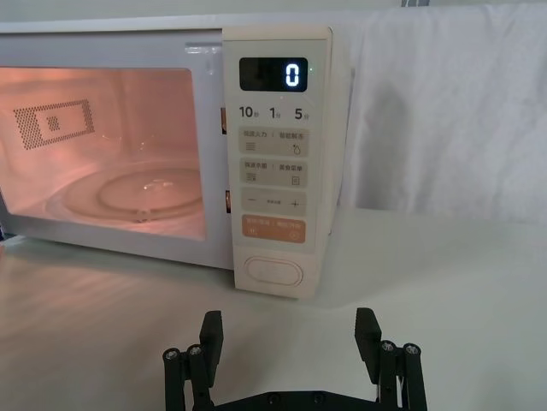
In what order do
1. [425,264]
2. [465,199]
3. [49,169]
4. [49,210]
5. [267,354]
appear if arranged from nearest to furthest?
1. [267,354]
2. [425,264]
3. [49,210]
4. [49,169]
5. [465,199]

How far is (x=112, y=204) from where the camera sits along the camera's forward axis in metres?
0.447

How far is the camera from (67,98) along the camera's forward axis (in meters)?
0.496

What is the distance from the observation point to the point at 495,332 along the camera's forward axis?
31.0 cm

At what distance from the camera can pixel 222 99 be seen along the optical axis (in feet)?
0.881

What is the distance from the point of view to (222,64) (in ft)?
0.844

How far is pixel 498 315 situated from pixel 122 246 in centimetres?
41.2

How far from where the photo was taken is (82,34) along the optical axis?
27.4 cm

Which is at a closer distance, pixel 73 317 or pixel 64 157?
pixel 73 317

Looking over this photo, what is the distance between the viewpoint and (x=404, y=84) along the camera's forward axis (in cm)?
54.4

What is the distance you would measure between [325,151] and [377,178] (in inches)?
14.64

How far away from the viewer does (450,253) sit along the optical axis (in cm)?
43.2

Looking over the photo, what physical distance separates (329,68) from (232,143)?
0.096 metres

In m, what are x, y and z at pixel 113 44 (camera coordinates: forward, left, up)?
(0.271, 0.129, 0.132)

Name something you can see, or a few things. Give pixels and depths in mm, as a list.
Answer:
- button (271, 271): 324 mm

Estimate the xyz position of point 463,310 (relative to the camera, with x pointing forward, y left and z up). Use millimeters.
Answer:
(337, -193, -104)

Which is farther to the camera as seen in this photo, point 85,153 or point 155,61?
point 85,153

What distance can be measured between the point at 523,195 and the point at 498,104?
0.541 feet
